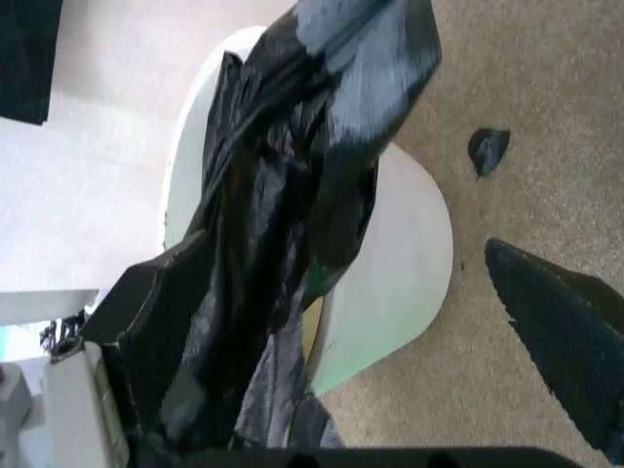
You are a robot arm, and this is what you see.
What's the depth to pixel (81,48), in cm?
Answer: 45.1 centimeters
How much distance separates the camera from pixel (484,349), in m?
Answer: 0.366 meters
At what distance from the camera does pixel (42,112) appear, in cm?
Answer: 43.4 centimeters
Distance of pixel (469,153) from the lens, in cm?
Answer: 38.4 centimeters
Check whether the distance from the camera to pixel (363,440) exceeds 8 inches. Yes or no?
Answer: yes
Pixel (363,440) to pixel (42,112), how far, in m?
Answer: 0.575 meters
